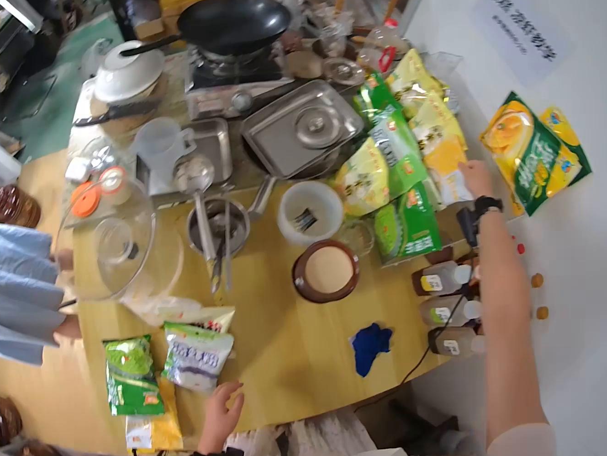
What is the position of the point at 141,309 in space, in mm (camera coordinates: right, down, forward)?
(-313, 161, 466)

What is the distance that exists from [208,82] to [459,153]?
694 millimetres

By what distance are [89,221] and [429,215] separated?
2.728 ft

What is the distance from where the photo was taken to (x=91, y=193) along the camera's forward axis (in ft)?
2.01

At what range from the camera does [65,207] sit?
57.3cm

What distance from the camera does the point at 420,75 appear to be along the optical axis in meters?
0.61

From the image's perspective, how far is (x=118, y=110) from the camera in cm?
62.1

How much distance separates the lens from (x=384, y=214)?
0.67 metres

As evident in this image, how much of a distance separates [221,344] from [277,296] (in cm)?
18.7

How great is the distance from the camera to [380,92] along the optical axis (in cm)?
65.9

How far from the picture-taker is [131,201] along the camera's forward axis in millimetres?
602

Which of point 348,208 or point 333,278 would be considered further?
point 348,208

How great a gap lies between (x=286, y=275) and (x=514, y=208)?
61.7 cm

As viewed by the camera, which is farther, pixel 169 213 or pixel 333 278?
pixel 169 213

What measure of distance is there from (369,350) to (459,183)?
1.463 ft

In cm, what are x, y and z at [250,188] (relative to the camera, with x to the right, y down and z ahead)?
(-11.4, -8.5, 60.0)

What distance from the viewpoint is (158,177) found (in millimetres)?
613

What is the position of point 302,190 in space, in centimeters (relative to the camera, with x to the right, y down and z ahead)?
(-0.3, -8.3, 62.4)

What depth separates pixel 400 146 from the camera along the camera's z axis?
65.2 centimetres

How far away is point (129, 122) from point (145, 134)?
0.17 meters
